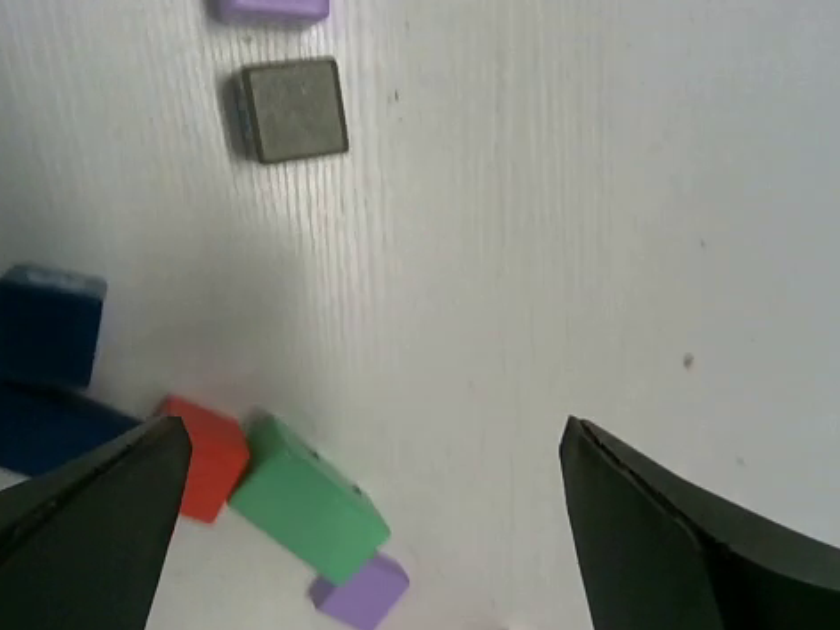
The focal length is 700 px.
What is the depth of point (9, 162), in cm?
21.5
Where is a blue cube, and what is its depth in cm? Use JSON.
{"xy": [43, 326], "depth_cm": 20.5}
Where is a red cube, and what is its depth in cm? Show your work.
Location: (218, 465)
Edges: (196, 404), (221, 507)
Size in the image = √((221 - 196)² + (507 - 404)²) = 106 px
True size ≈ 3.9 cm
Depth = focal length · true size / size in the image = 700 · 3.9 / 106 = 25.8 cm
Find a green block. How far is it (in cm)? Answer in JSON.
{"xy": [292, 495], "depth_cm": 24.8}
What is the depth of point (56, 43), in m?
0.21
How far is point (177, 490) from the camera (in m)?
0.15
